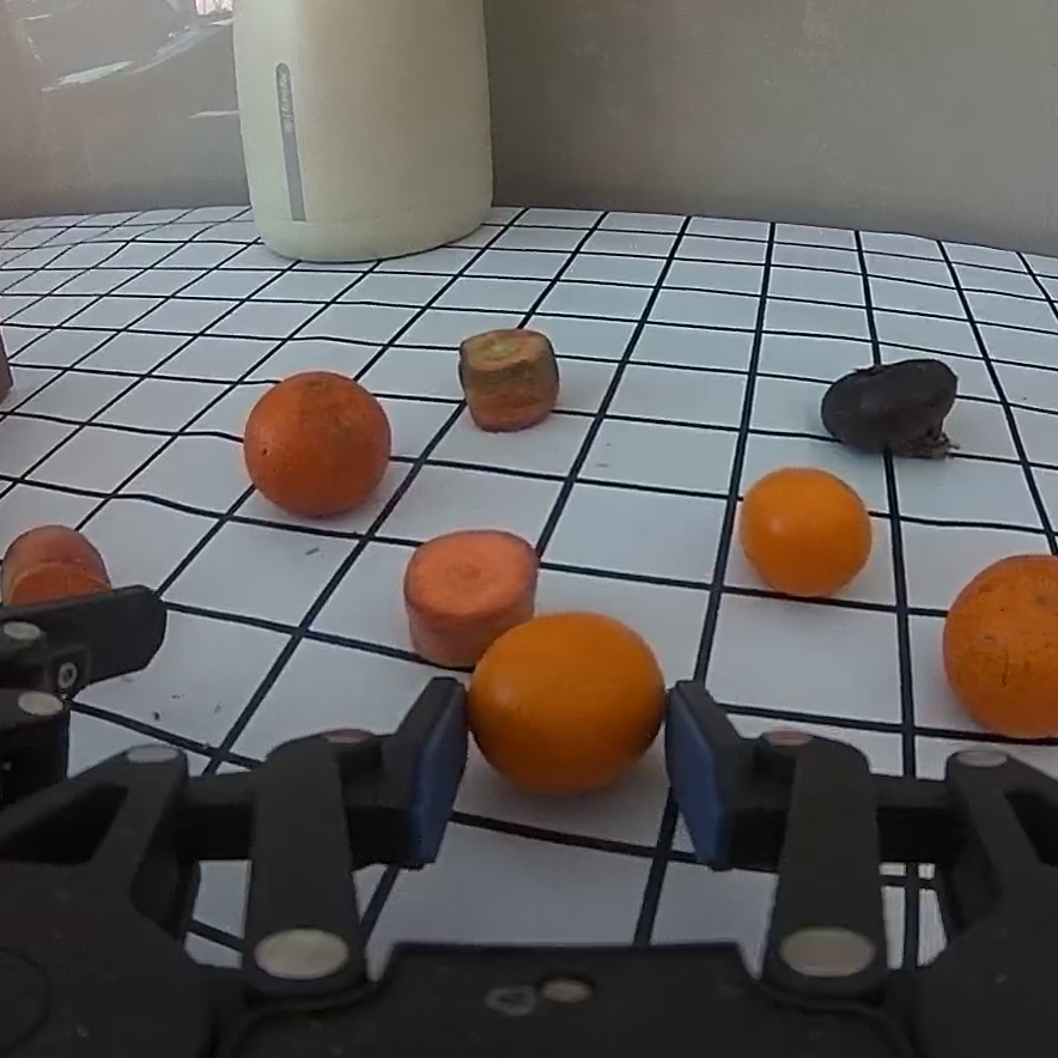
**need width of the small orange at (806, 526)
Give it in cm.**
Around 3.1 centimeters, I'd say.

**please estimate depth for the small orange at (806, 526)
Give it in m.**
Depth: 0.201 meters.

